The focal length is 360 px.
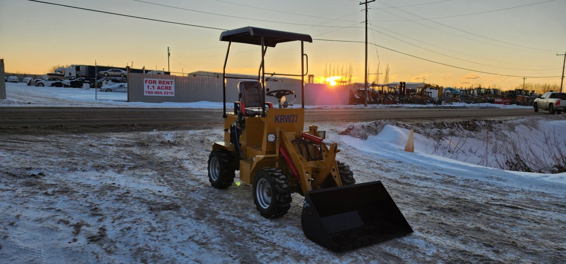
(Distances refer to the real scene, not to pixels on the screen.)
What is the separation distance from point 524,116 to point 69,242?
1127 inches

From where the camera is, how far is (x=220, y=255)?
367 centimetres

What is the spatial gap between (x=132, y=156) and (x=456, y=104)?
1942 inches

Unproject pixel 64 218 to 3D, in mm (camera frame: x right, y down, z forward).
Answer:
(-2671, 1056, 4383)

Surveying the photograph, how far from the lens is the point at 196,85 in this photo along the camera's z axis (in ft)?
96.4

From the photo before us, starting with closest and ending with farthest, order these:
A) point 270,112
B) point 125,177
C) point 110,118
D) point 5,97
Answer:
point 270,112, point 125,177, point 110,118, point 5,97

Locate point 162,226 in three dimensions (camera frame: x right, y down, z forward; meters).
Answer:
(-1.46, 1.15, 4.36)

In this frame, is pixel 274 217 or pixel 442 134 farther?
pixel 442 134

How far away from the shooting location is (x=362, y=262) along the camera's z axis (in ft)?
11.8

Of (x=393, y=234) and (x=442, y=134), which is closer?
(x=393, y=234)

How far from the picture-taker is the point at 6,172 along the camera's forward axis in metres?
6.01

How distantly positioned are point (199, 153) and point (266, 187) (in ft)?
15.4

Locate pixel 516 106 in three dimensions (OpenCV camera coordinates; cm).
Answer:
(3228, -357, 4950)

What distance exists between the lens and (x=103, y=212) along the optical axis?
4.69 metres

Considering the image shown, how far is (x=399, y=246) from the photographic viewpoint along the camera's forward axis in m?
4.01

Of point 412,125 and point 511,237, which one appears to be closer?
point 511,237

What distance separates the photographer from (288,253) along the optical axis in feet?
12.4

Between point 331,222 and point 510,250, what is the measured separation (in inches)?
78.0

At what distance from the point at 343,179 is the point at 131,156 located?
5271 mm

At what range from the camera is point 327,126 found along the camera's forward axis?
1474cm

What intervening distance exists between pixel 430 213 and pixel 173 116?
1354 centimetres

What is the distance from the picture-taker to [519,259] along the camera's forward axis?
12.3ft

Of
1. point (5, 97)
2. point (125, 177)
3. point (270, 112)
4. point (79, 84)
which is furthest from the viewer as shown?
point (79, 84)
